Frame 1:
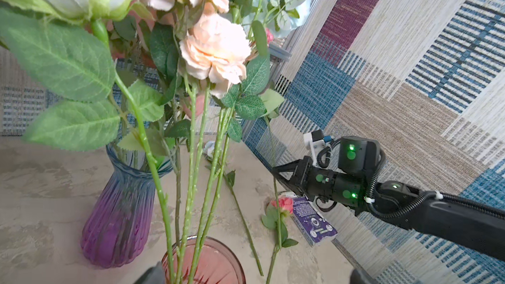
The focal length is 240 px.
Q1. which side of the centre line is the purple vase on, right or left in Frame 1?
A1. left

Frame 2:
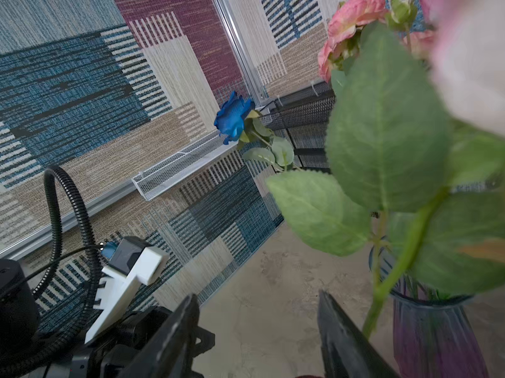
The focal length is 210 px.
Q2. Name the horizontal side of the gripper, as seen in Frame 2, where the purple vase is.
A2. right

